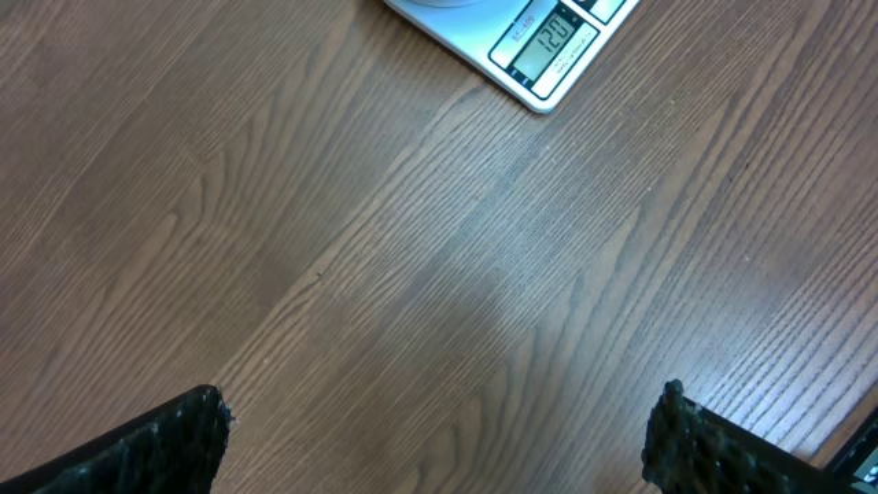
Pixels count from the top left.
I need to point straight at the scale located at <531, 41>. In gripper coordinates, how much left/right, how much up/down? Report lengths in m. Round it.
right 0.07 m, then up 0.06 m
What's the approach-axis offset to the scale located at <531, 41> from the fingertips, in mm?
292 mm
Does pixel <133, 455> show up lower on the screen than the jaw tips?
yes
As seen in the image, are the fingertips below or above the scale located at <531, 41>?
below
